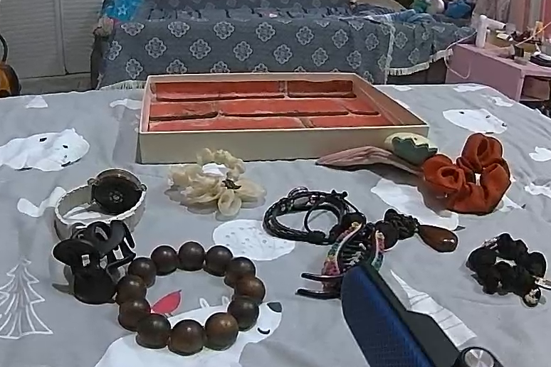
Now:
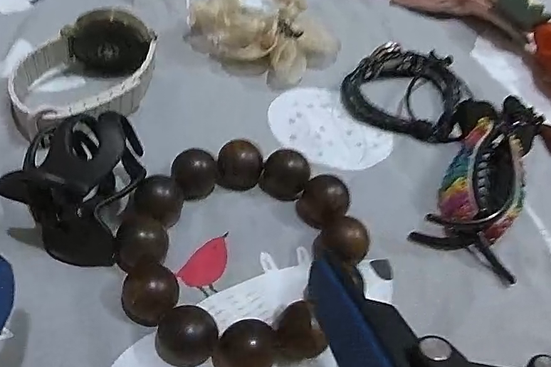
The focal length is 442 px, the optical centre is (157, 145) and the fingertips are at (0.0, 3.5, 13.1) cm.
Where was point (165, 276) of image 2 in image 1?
[143, 302]
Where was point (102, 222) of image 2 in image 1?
[109, 274]
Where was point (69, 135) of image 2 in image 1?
[94, 230]
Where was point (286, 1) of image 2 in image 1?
[231, 166]
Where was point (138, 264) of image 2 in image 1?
[128, 296]
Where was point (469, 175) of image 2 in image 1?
[336, 254]
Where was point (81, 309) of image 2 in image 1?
[91, 321]
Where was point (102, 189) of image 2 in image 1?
[109, 258]
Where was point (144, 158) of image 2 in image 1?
[135, 250]
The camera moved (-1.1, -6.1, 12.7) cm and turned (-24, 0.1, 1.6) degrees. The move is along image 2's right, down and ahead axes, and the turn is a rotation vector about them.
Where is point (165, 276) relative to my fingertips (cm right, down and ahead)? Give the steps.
Match in image 1: (143, 302)
Lens distortion: small
With the camera's turn undone = (143, 302) rotated by (24, -0.1, -1.6) degrees = (145, 111)
Disparity in y = 111 - 276 = -165 px
Pixels from centre = 111 - 145 = -34 px
Depth = (focal length * move down - pixels from centre * move ahead) / disparity = (442 * (-6.1) - (-34) * 12.7) / (-165) = (-2696.2 - (-431.8)) / (-165) = -2264.4 / (-165) = 13.7 cm
Right of the camera = (x - centre x) * depth / focal length = (165 - 157) * 13.7 / 442 = 0.2 cm
Down from the camera = (y - centre y) * depth / focal length = (276 - 145) * 13.7 / 442 = 4.1 cm
From the fingertips = (right, down, depth) - fingertips = (0.2, 4.1, 13.7) - (0.0, 3.5, 13.1) = (0.2, 0.6, 0.6) cm
If I closed now, would that point be between the fingertips? maybe
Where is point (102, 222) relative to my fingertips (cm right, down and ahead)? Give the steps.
Match in image 1: (109, 274)
Lens distortion: small
With the camera's turn undone = (109, 274) rotated by (24, -0.1, -1.6) degrees = (111, 86)
Disparity in y = 86 - 222 = -136 px
Pixels from centre = 86 - 145 = -59 px
Depth = (focal length * move down - pixels from centre * move ahead) / disparity = (442 * (-6.1) - (-59) * 12.7) / (-136) = (-2696.2 - (-749.3)) / (-136) = -1946.9 / (-136) = 14.3 cm
Right of the camera = (x - centre x) * depth / focal length = (102 - 157) * 14.3 / 442 = -1.8 cm
Down from the camera = (y - centre y) * depth / focal length = (222 - 145) * 14.3 / 442 = 2.5 cm
From the fingertips = (right, down, depth) - fingertips = (-1.8, 2.5, 14.3) - (0.0, 3.5, 13.1) = (-1.8, -1.0, 1.2) cm
If I closed now, would that point be between the fingertips? maybe
